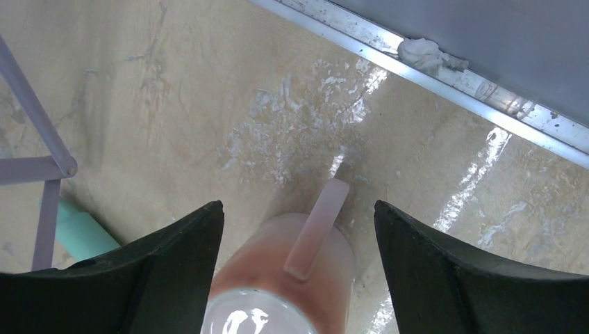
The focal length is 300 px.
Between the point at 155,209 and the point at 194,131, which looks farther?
the point at 155,209

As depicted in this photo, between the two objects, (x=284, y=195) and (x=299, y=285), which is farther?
(x=284, y=195)

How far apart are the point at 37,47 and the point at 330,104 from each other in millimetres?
268

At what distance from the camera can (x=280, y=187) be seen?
0.766 ft

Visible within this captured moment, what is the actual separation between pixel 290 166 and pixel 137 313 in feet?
0.541

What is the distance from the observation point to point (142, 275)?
74 mm

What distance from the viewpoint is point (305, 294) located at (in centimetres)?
15.3

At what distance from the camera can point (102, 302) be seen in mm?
60

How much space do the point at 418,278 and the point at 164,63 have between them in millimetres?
235

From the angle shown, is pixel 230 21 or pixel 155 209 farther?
pixel 155 209

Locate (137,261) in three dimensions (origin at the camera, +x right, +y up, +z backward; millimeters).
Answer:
(-39, -22, -73)

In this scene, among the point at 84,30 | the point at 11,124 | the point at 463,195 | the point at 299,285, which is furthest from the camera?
the point at 11,124

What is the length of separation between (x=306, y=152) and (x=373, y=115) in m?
0.054

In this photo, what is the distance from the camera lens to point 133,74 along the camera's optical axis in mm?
246

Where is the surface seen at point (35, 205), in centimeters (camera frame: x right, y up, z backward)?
(-27.4, -3.5, -30.7)

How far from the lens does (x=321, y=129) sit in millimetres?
216

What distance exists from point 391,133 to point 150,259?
169 mm

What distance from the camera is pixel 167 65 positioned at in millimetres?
237

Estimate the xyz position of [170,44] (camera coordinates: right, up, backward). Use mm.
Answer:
(-101, 98, -232)

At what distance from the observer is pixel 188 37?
227mm

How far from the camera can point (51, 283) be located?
0.048 metres

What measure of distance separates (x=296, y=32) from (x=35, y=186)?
303 millimetres

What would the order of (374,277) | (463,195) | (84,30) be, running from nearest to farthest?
(463,195) < (374,277) < (84,30)
